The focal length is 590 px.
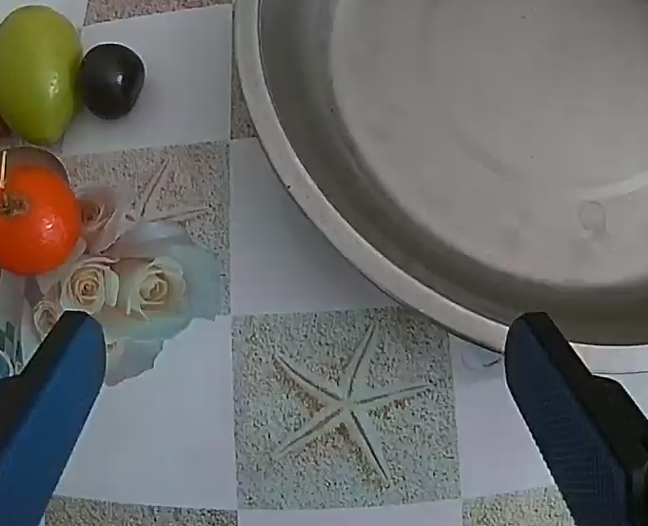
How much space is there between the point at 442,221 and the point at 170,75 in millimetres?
115

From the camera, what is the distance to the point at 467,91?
19.8cm

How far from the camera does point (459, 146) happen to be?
0.634 ft

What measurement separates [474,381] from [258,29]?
12.9cm

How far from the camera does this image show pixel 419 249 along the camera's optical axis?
0.574 ft

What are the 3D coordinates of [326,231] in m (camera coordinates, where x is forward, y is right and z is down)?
(0.155, 0.001, -0.008)

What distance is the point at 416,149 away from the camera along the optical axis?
0.635 feet

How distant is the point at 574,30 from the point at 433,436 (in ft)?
0.523

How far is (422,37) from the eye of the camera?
0.205 meters

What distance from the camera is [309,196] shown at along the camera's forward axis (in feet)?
0.516

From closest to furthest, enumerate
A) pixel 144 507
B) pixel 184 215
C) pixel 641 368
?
pixel 641 368
pixel 144 507
pixel 184 215

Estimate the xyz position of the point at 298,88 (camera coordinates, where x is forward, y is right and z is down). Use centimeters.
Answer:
(18.4, -0.8, -5.6)

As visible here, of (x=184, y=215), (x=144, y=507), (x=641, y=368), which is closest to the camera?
(x=641, y=368)

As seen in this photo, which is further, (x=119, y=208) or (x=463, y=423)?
(x=119, y=208)

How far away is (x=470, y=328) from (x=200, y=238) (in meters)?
0.094

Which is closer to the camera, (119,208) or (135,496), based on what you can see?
(135,496)

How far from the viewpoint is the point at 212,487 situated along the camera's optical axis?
0.171 metres

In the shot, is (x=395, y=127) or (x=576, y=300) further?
(x=395, y=127)

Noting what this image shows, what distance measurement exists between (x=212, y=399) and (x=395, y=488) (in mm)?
62

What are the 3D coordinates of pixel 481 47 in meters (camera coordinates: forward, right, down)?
(0.203, 0.060, -0.079)

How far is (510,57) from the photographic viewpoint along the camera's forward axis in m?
0.201

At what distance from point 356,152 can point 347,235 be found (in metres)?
0.048

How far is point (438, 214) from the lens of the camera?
0.187m
